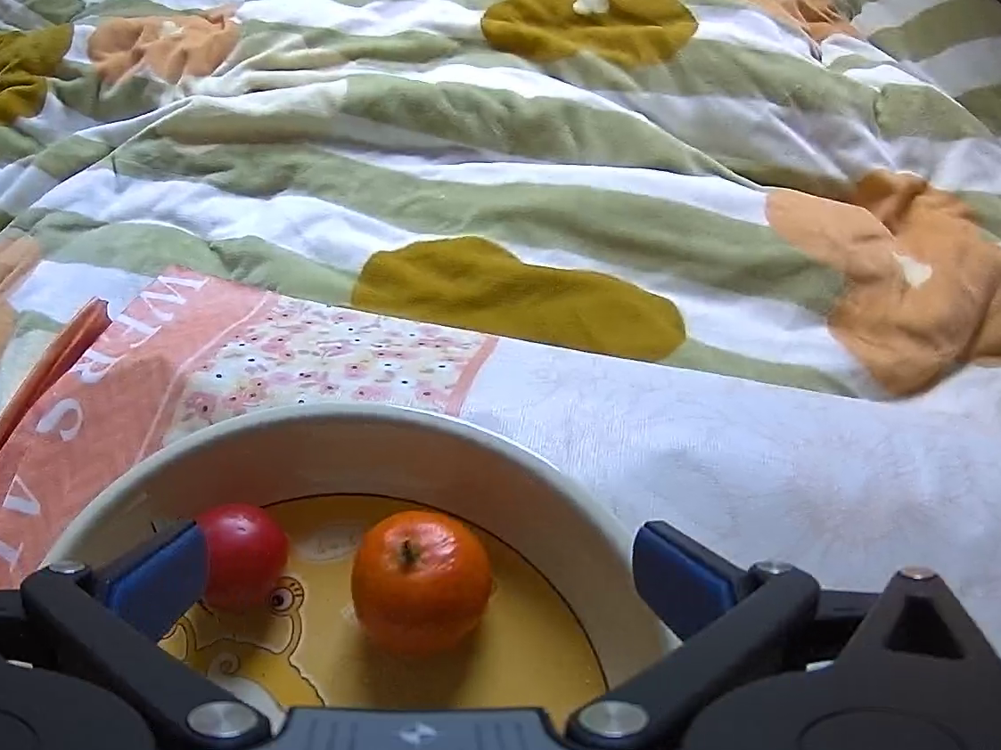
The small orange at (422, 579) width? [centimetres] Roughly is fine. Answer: 4
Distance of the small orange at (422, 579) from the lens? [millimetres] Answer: 164
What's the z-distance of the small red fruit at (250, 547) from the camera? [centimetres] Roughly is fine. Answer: 18
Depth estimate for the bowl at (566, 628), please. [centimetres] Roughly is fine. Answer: 17
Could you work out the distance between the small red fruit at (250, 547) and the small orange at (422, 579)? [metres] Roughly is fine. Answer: 0.05
